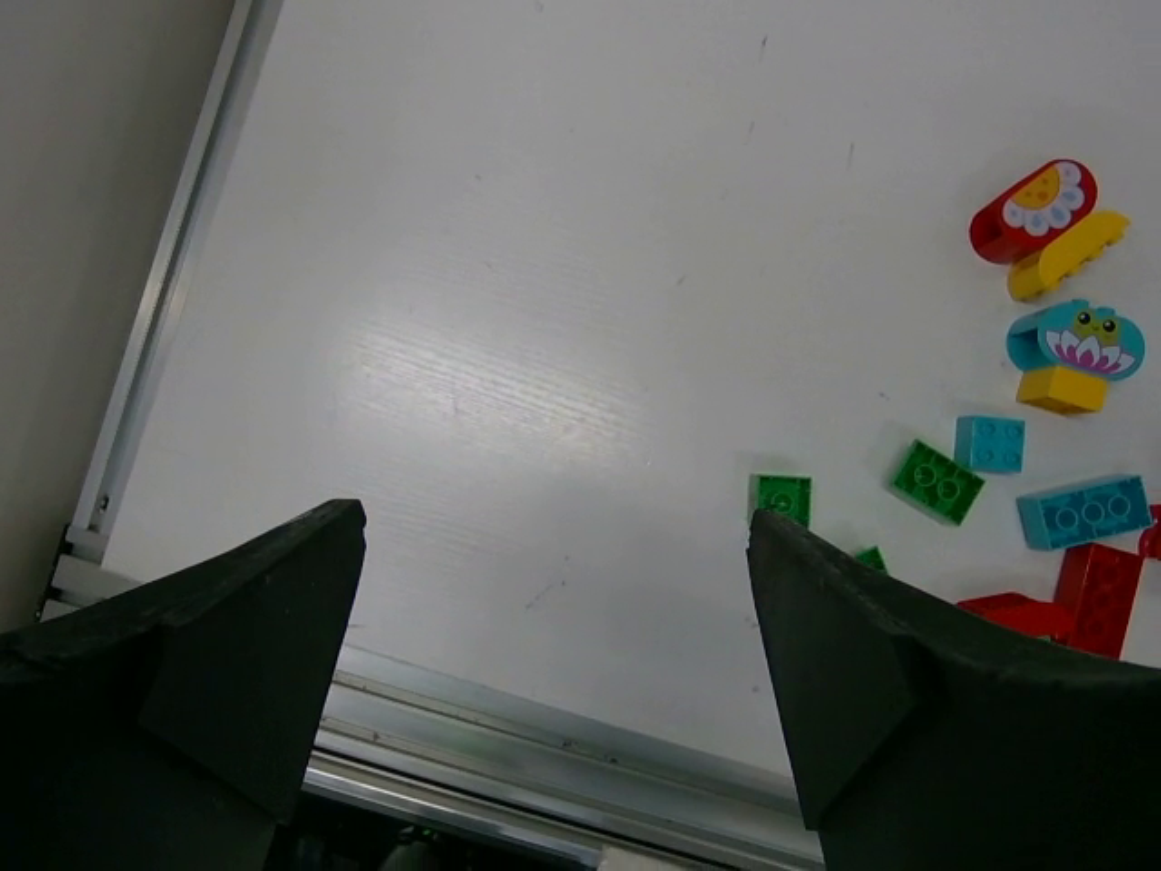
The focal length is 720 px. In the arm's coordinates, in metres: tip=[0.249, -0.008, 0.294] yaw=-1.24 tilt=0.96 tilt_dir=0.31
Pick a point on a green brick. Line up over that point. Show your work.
Green brick: pixel (938, 479)
Where the gripper would land: (558, 506)
Gap right in the image: about 0.222 m
Gap up in the image: about 0.017 m
Image right, in the arm's axes = (cos(yaw), sin(yaw)) = (cos(-1.24), sin(-1.24)) = (0.325, -0.946)
Image up, in the arm's axes = (-sin(yaw), cos(yaw)) = (0.946, 0.325)
Move = gap right * image right + gap up * image up = 0.222 * (0.325, -0.946) + 0.017 * (0.946, 0.325) = (0.088, -0.204) m
New position = tip + move = (0.249, -0.008) + (0.088, -0.204) = (0.337, -0.212) m
Distance to move = sqrt(0.088^2 + (-0.204)^2) = 0.222 m
Lined up already (within 0.02 m)? 0.222 >= 0.02, so no
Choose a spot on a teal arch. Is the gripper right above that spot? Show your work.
Teal arch: pixel (1076, 340)
Where the gripper would land: (558, 506)
Gap right in the image: about 0.298 m
Gap up in the image: about 0.098 m
Image right, in the arm's axes = (cos(yaw), sin(yaw)) = (cos(-1.24), sin(-1.24)) = (0.325, -0.946)
Image up, in the arm's axes = (-sin(yaw), cos(yaw)) = (0.946, 0.325)
Move = gap right * image right + gap up * image up = 0.298 * (0.325, -0.946) + 0.098 * (0.946, 0.325) = (0.190, -0.250) m
New position = tip + move = (0.249, -0.008) + (0.190, -0.250) = (0.439, -0.258) m
Distance to move = sqrt(0.190^2 + (-0.250)^2) = 0.314 m
Lined up (within 0.02 m)? 0.314 >= 0.02, so no
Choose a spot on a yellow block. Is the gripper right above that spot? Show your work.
Yellow block: pixel (1063, 387)
Where the gripper would land: (558, 506)
Gap right in the image: about 0.291 m
Gap up in the image: about 0.070 m
Image right, in the arm's axes = (cos(yaw), sin(yaw)) = (cos(-1.24), sin(-1.24)) = (0.325, -0.946)
Image up, in the arm's axes = (-sin(yaw), cos(yaw)) = (0.946, 0.325)
Move = gap right * image right + gap up * image up = 0.291 * (0.325, -0.946) + 0.070 * (0.946, 0.325) = (0.161, -0.253) m
New position = tip + move = (0.249, -0.008) + (0.161, -0.253) = (0.410, -0.261) m
Distance to move = sqrt(0.161^2 + (-0.253)^2) = 0.300 m
Lined up (within 0.02 m)? 0.300 >= 0.02, so no
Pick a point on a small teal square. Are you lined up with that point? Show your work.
Small teal square: pixel (989, 441)
Where the gripper would land: (558, 506)
Gap right in the image: about 0.254 m
Gap up in the image: about 0.040 m
Image right, in the arm's axes = (cos(yaw), sin(yaw)) = (cos(-1.24), sin(-1.24)) = (0.325, -0.946)
Image up, in the arm's axes = (-sin(yaw), cos(yaw)) = (0.946, 0.325)
Move = gap right * image right + gap up * image up = 0.254 * (0.325, -0.946) + 0.040 * (0.946, 0.325) = (0.120, -0.227) m
New position = tip + move = (0.249, -0.008) + (0.120, -0.227) = (0.369, -0.235) m
Distance to move = sqrt(0.120^2 + (-0.227)^2) = 0.257 m
Lined up (within 0.02 m)? 0.257 >= 0.02, so no
